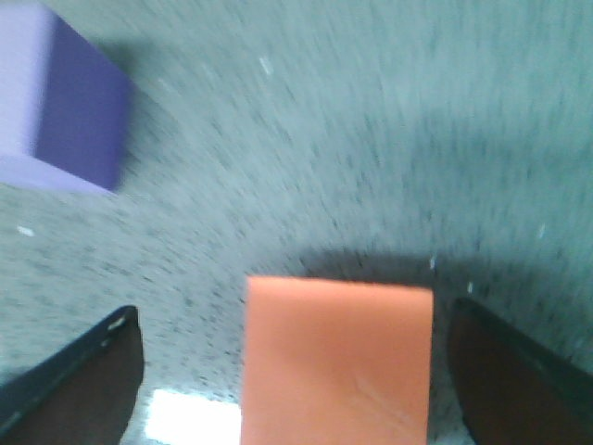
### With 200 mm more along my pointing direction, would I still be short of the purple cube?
nope

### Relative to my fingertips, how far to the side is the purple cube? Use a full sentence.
The left-right offset of the purple cube with respect to the end effector is 98 mm left.

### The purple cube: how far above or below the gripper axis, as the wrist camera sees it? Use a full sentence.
On the wrist cam picture, the purple cube is away from where the fingers aim, vertically, by 49 mm up.

